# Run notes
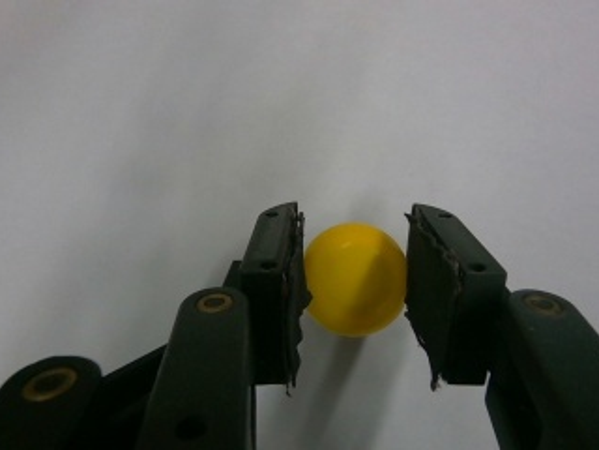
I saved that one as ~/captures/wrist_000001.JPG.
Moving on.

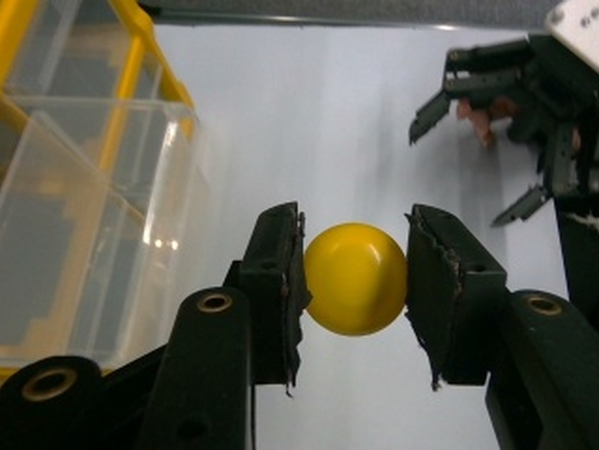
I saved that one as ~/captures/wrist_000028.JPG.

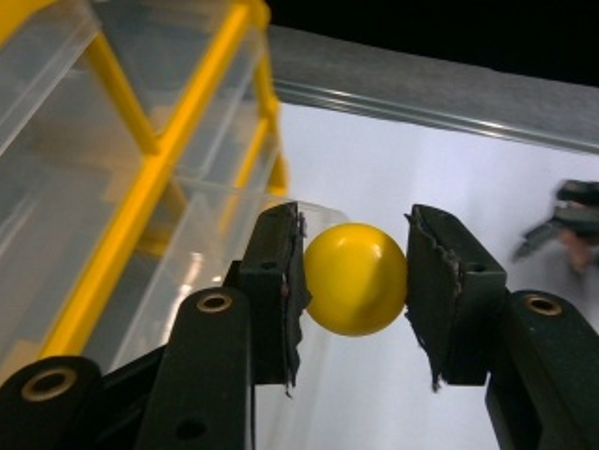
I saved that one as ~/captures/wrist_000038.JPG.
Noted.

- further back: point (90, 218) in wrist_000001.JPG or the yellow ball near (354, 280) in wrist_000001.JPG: point (90, 218) in wrist_000001.JPG
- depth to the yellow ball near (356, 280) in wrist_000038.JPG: 0.088 metres
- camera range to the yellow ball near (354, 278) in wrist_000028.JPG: 0.089 metres
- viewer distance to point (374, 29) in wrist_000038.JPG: 1.281 metres
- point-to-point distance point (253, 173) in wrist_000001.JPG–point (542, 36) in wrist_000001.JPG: 0.122 metres
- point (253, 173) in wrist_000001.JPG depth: 0.141 metres
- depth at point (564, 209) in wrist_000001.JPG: 0.136 metres
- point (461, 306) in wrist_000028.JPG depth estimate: 0.070 metres
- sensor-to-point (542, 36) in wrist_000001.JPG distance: 0.151 metres
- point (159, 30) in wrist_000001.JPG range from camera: 0.155 metres
